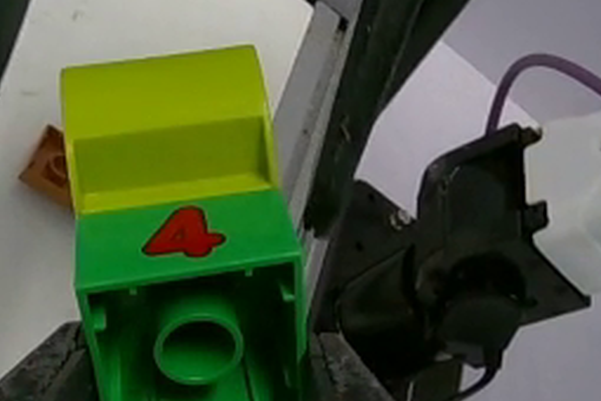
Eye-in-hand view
How wide is the yellow-green lego at (x=163, y=130) where the fingers would close on it in cm? Leave out the unit. 3.1
Where along the depth axis is the green lego at (x=189, y=286), counting from the camera in cm? Leave out the unit. 14.0
